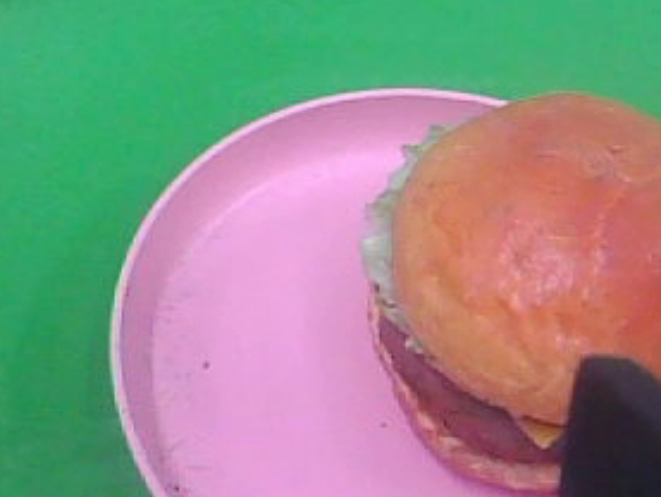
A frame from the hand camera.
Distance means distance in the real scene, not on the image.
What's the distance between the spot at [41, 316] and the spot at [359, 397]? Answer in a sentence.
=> In the real scene, the spot at [41, 316] and the spot at [359, 397] are separated by 11.3 cm, point to point.
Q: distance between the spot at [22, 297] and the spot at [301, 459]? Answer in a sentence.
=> Going straight from the spot at [22, 297] to the spot at [301, 459] covers 11.5 cm.
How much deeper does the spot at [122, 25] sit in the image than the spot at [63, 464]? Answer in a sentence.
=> Along the viewing axis, the spot at [122, 25] lies beyond the spot at [63, 464] by 12.0 cm.
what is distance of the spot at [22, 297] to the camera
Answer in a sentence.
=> The camera sees the spot at [22, 297] at a depth of 41.6 cm.
